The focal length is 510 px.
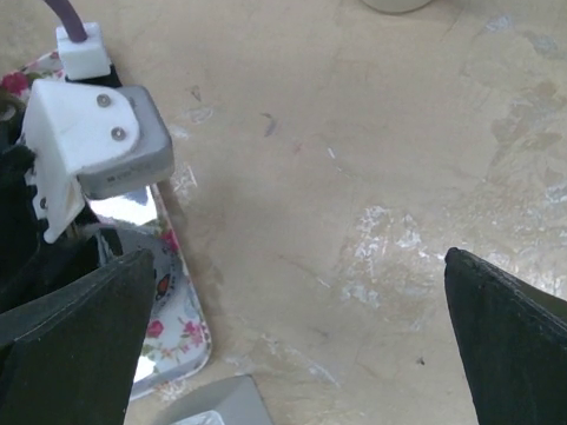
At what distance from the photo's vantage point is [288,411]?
14.98 inches

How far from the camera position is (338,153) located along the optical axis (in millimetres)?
394

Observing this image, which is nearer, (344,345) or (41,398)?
(41,398)

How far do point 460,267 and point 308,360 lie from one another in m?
0.27

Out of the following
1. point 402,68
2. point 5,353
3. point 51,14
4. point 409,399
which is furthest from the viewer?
point 51,14

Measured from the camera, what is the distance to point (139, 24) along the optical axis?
0.44m

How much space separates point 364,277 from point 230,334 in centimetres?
11.2

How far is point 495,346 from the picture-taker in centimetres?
11.0

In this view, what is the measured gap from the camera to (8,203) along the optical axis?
0.24 m

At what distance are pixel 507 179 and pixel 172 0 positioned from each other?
0.31 meters

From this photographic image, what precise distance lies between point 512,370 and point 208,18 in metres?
0.40

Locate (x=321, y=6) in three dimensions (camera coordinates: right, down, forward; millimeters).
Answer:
(31, -168, 411)

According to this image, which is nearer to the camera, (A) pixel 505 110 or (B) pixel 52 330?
(B) pixel 52 330

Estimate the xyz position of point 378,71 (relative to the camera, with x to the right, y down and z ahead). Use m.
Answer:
(0.075, -0.111, 0.395)

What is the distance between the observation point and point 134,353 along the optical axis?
133 millimetres

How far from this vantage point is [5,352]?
3.09 inches

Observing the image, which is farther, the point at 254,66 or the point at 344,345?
the point at 254,66

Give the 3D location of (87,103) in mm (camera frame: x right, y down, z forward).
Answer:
(-83, -47, 219)

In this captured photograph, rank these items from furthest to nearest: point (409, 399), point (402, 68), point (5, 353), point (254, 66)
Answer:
point (254, 66), point (402, 68), point (409, 399), point (5, 353)

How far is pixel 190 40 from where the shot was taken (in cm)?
43.2

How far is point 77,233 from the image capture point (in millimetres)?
250

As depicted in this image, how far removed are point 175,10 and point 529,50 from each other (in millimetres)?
291

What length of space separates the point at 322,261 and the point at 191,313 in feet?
0.36
